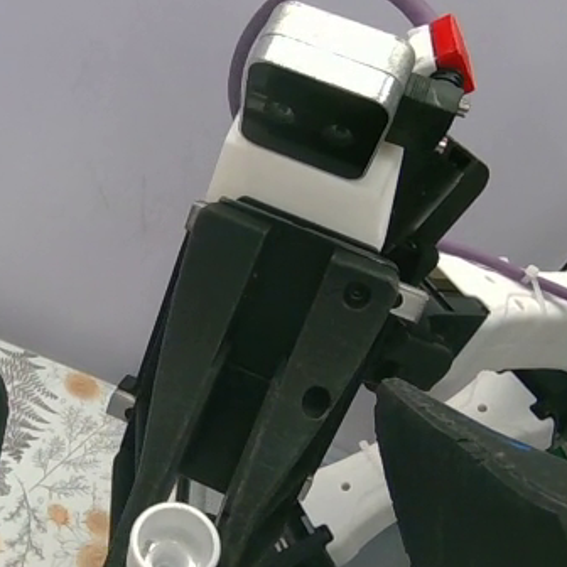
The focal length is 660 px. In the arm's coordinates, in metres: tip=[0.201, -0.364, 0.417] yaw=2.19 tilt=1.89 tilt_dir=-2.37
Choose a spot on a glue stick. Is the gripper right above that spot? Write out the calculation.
Glue stick: pixel (176, 547)
Spot straight below the gripper: (108, 532)
Offset right in the picture ≈ 0.011 m
Offset up in the picture ≈ -0.016 m
Picture right, in the arm's axes = (cos(yaw), sin(yaw)) = (cos(2.19), sin(2.19)) = (-0.580, 0.814)
Picture up, in the arm's axes = (-sin(yaw), cos(yaw)) = (-0.814, -0.580)
Move = offset right · picture right + offset up · picture up = 0.011 · (-0.580, 0.814) + (-0.016) · (-0.814, -0.580) = (0.007, 0.018) m
Target = tip + move = (0.201, -0.364) + (0.007, 0.018) = (0.208, -0.346) m
Distance to move = √(0.007² + 0.018²) = 0.019 m
Lined up (within 0.02 m)? 0.019 < 0.02, so yes
